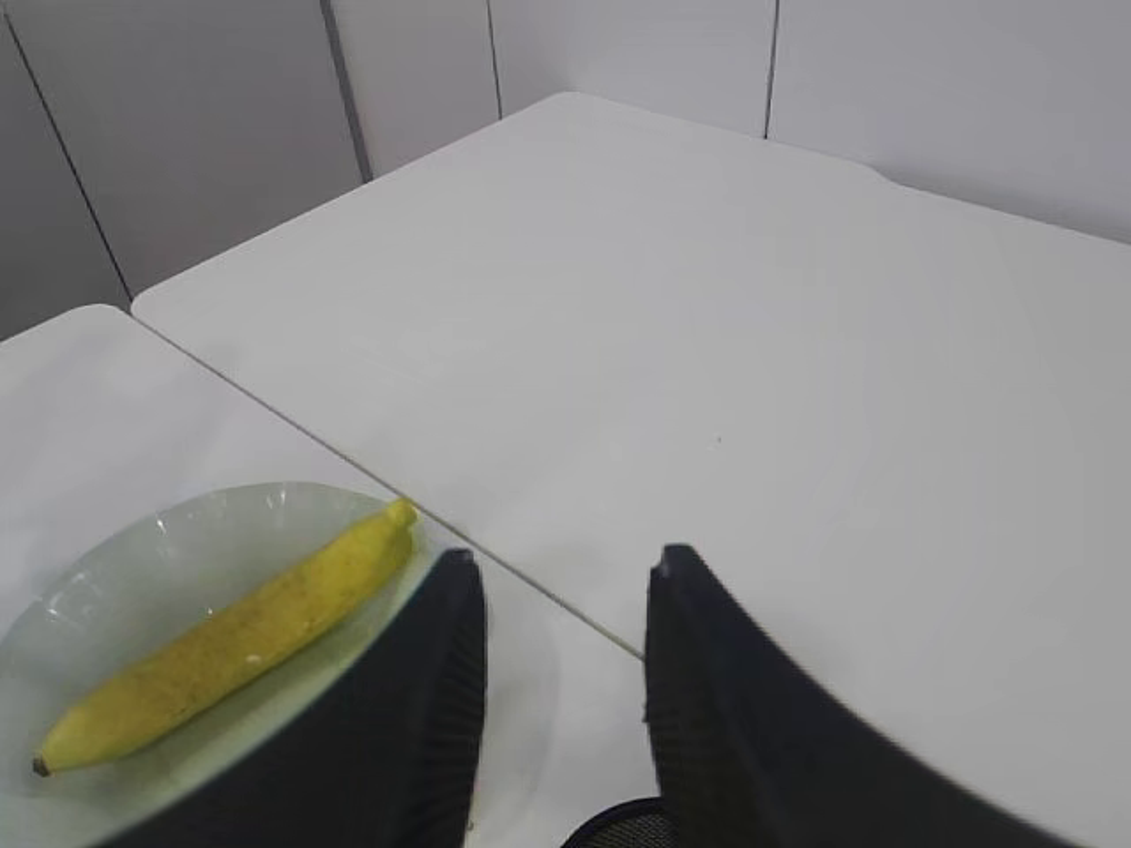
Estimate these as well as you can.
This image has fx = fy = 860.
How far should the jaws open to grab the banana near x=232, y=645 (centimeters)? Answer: That'd be about 3.8 centimeters.
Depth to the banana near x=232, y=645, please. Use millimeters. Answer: 428 millimeters.
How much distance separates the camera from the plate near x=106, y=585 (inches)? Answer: Maybe 17.8 inches.
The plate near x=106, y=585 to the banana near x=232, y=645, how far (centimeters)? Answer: I'd say 8.1 centimeters.
